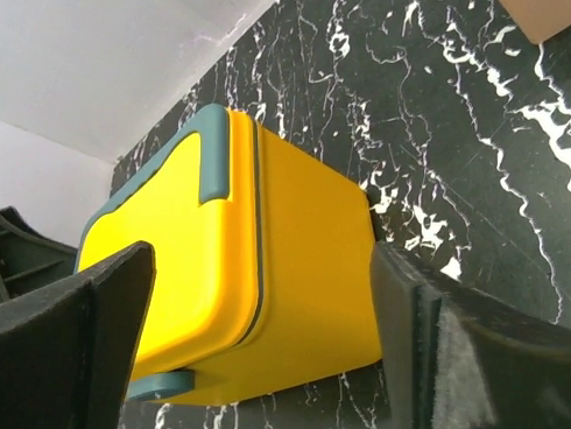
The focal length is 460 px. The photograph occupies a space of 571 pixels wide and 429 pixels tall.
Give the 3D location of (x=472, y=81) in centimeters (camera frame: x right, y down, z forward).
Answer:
(13.9, -9.9, 33.5)

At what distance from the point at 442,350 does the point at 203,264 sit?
0.163 m

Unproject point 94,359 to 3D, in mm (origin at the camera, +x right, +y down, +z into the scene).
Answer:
(-42, 32, 101)

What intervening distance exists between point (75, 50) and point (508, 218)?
682 millimetres

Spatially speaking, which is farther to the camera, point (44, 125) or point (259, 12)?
point (44, 125)

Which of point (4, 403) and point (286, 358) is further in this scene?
point (286, 358)

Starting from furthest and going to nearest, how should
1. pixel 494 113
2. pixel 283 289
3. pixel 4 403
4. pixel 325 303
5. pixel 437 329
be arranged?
1. pixel 494 113
2. pixel 325 303
3. pixel 283 289
4. pixel 437 329
5. pixel 4 403

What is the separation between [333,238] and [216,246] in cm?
9.7

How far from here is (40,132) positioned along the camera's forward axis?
2.768 feet

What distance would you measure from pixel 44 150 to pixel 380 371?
0.771 m

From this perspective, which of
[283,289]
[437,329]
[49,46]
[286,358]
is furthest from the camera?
[49,46]

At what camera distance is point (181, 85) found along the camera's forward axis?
764mm

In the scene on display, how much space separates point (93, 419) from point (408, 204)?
282mm

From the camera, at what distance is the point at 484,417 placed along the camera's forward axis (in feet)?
0.235

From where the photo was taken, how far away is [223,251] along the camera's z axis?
235 mm

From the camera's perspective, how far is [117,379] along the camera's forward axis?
11.5 cm

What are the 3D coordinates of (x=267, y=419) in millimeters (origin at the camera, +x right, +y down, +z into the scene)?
(-15, 168, 382)

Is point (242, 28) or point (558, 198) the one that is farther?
point (242, 28)

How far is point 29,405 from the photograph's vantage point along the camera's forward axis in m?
0.075

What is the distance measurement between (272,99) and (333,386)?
1.098 ft

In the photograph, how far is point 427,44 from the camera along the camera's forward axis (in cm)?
38.2

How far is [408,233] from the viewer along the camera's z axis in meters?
0.336

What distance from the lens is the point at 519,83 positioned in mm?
306
